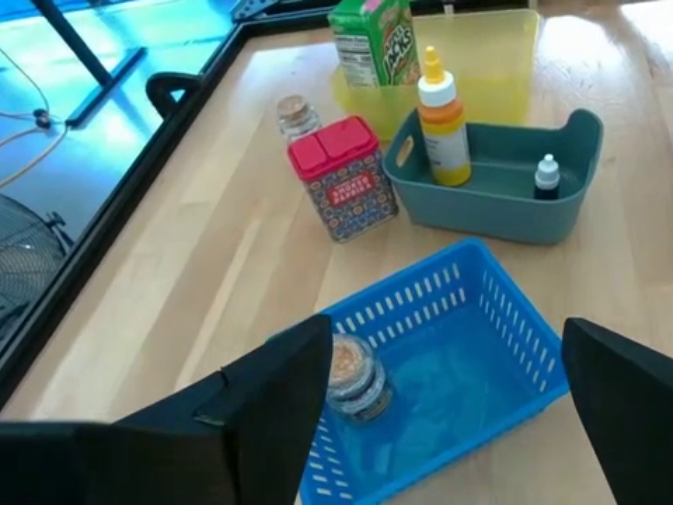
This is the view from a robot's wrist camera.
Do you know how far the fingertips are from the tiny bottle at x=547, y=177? Approximately 0.262 meters.
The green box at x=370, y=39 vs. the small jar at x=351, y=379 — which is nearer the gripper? The small jar.
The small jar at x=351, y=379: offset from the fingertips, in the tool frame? 0.040 meters to the left, 0.094 meters down and 0.117 meters forward.
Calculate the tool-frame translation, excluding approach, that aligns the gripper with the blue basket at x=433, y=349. 0.010 meters to the right and 0.110 meters down.
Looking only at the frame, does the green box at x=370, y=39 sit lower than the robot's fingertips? No.
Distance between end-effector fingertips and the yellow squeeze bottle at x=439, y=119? Approximately 0.268 meters.
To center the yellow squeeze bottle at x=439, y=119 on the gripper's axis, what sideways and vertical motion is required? 0.016 meters to the right and 0.035 meters up.
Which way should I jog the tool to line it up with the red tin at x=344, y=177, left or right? Left.
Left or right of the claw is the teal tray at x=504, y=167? Right.
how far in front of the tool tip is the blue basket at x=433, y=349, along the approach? Approximately 0.174 meters.
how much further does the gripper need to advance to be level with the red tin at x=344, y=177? Approximately 0.248 meters.
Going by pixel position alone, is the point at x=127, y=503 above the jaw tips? No.
